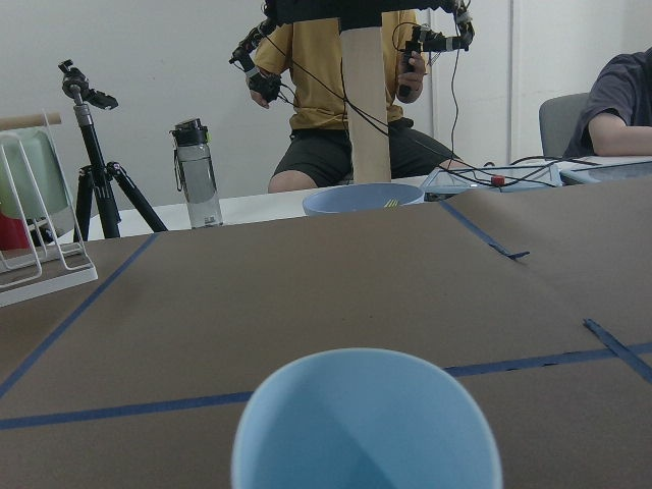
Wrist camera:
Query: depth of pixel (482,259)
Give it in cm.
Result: 45.2 cm
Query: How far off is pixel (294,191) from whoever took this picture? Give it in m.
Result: 1.364 m
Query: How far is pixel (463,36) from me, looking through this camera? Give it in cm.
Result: 124.8 cm
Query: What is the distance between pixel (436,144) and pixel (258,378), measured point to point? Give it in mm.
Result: 1375 mm
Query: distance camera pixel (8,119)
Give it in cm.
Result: 48.1 cm
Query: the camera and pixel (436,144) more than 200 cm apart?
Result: nope
